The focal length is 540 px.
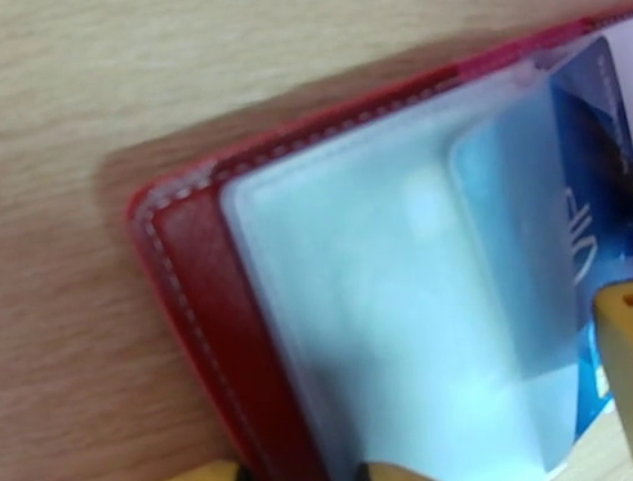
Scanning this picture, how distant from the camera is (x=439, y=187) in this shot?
0.09 m

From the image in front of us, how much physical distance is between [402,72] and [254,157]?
31 millimetres

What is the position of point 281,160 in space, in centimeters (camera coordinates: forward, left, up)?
(7.7, 0.5, 1.1)

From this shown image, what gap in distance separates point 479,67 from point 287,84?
35 millimetres

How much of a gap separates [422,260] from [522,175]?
0.02 m

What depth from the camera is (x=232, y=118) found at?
0.08 metres

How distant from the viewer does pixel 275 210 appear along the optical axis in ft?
0.26

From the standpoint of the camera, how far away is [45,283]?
7.3cm

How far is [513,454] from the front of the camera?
0.11 meters

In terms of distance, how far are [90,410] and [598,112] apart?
0.11 metres

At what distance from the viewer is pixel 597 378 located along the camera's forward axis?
114 mm

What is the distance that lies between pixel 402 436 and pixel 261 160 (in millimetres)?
56

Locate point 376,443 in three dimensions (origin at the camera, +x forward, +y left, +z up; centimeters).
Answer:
(9.3, -1.1, -3.7)

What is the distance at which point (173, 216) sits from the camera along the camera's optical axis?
0.246 ft

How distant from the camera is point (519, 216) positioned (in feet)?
0.30

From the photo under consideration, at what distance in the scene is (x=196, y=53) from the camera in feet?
0.25

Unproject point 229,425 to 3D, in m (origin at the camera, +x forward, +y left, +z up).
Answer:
(0.085, 0.014, -0.030)

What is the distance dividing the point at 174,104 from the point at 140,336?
0.04 metres
